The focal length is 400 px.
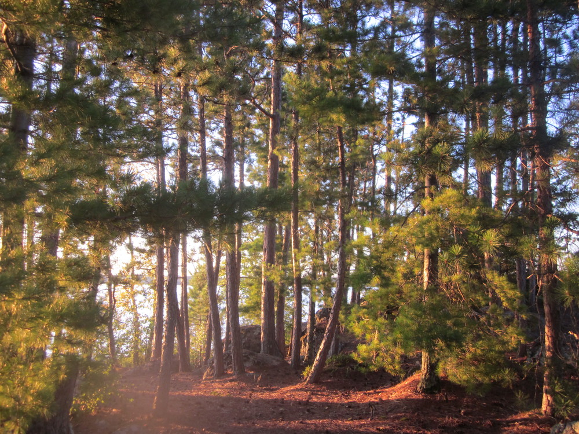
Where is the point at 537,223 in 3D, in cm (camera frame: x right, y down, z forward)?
(382, 10, 612)

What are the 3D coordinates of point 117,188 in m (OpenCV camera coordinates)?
(-2.13, -0.35, 4.92)

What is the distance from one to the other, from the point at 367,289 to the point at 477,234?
2.41 m

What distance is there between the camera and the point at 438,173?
6.22m

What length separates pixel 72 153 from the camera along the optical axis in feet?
15.2

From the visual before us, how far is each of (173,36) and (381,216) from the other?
16.5 ft

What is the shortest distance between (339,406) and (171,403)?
12.2ft

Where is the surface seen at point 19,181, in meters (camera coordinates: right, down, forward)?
(-2.68, -0.35, 3.94)

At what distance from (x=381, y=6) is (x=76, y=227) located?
7893 millimetres

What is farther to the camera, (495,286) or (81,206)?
(495,286)

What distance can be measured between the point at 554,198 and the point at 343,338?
9.34m

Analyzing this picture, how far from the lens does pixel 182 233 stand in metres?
5.20

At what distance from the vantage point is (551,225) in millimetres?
5445

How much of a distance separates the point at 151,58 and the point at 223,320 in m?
31.4

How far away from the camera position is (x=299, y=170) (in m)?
12.5

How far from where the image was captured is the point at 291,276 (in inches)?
469

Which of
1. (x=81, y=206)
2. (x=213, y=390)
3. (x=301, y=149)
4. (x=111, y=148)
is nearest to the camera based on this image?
(x=81, y=206)

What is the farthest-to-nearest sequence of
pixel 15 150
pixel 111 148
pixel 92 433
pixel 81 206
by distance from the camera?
pixel 92 433
pixel 111 148
pixel 81 206
pixel 15 150

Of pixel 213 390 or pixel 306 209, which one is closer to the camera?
pixel 213 390

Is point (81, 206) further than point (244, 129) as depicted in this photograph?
No

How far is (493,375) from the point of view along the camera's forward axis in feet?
19.5

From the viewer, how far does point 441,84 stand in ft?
22.5

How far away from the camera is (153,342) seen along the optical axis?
58.3 feet
